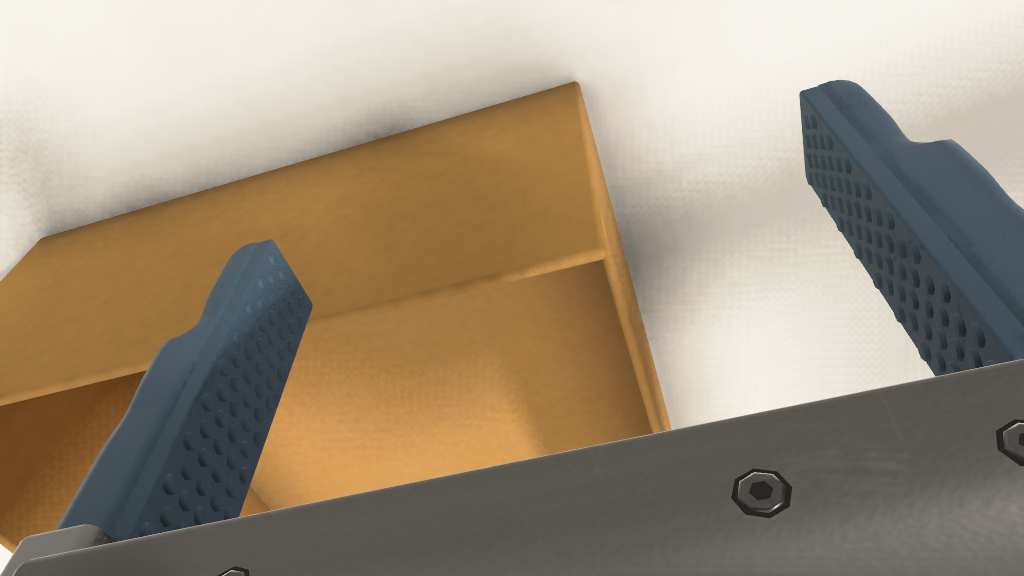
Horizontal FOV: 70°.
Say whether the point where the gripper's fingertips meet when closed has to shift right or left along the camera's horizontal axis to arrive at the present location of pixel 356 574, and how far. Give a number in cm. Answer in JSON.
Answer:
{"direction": "left", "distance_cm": 1.8}

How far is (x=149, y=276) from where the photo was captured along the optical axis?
27.1 cm

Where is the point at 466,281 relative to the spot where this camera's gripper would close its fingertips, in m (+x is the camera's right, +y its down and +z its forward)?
(-0.017, 0.015, 0.052)

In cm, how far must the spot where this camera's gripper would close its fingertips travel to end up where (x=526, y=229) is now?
6.3

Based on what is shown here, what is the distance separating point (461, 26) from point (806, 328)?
228 mm

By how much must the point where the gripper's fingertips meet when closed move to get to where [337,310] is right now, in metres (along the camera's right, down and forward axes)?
(-0.055, 0.023, 0.060)

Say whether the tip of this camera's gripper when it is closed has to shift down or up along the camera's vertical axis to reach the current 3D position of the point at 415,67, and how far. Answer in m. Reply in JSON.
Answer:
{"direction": "up", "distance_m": 0.071}

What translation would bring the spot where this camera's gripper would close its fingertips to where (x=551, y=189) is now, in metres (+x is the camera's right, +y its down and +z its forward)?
(0.008, -0.014, 0.076)

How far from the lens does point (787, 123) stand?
0.991 feet

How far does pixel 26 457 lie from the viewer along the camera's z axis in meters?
0.303

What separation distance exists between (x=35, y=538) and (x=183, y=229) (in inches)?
8.53

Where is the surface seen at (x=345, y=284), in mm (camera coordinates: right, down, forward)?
(-51, -1, 224)

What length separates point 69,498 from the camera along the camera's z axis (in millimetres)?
318

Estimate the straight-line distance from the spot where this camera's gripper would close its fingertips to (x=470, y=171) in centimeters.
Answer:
10.8

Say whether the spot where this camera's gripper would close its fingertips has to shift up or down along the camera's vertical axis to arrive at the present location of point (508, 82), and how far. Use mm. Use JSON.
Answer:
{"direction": "up", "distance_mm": 66}

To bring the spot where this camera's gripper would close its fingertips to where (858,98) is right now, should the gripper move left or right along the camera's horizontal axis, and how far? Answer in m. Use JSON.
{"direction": "right", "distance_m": 0.057}

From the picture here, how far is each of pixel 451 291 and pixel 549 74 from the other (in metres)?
0.125

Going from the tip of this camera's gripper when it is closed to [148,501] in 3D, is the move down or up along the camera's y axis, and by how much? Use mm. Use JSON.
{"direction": "down", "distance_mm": 47}

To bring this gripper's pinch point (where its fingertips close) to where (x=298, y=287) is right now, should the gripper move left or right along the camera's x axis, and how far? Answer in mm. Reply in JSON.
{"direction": "left", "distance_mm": 52}

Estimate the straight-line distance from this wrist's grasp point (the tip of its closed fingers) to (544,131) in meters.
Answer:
0.117
